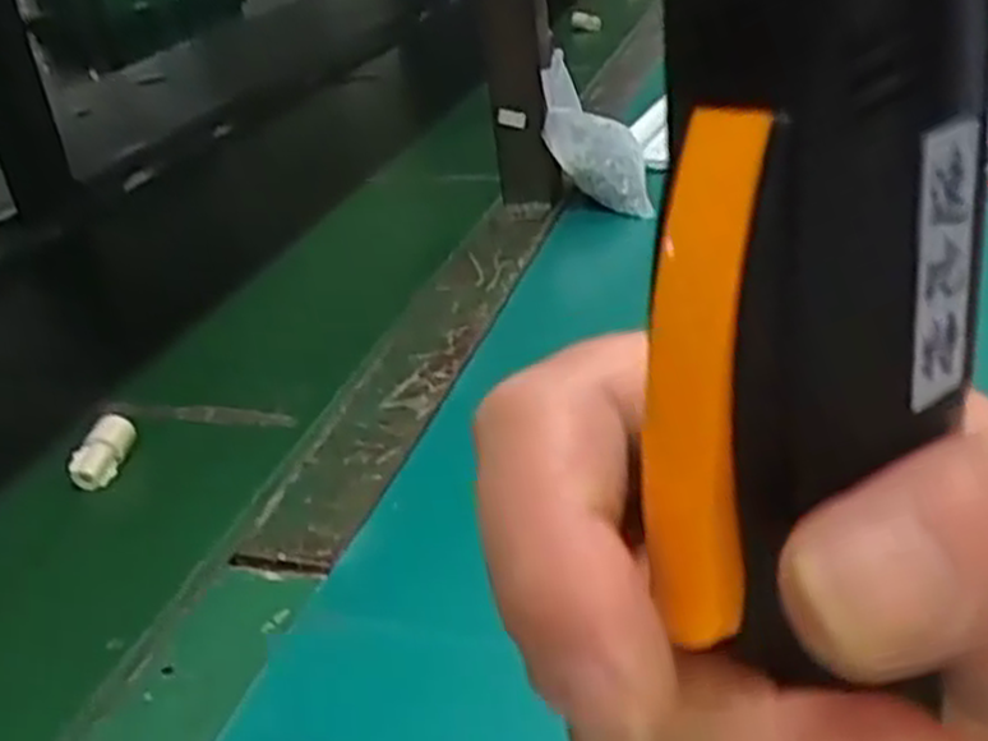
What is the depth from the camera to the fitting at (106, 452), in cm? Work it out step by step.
Edge pixels: (129, 419), (77, 487)
Physical size parallel to the image plane ≈ 4.5 cm
Apparent size = √((129 − 77)² + (487 − 419)²) = 86 px
Focal length ≈ 1030 px
Distance = focal length × physical size / apparent size = 1030 × 4.5 / 86 = 53.9 cm
